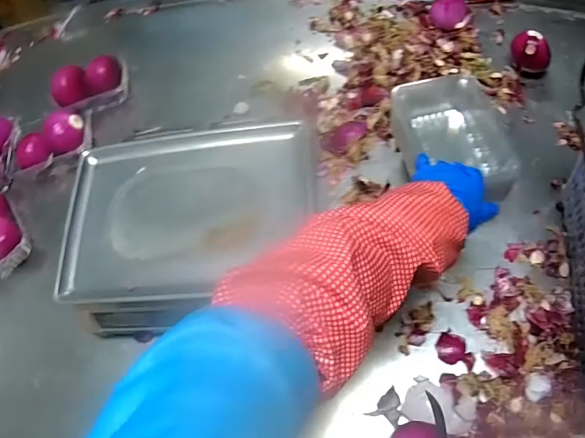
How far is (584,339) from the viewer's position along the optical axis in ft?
1.704

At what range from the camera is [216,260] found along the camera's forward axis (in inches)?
22.37

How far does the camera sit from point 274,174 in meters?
0.610

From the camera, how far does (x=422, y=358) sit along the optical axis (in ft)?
1.920

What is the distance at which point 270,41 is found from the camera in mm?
871

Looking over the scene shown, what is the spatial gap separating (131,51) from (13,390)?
72.8 centimetres

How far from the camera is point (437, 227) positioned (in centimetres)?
40.2

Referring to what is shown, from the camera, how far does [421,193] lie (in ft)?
1.387

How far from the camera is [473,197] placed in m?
0.501

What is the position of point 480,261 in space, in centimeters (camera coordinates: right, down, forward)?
(26.8, 5.6, 64.3)

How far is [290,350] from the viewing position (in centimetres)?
29.5

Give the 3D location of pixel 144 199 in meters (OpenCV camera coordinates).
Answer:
(-0.197, -0.029, 0.619)

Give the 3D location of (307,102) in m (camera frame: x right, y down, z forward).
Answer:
(0.025, -0.192, 0.772)
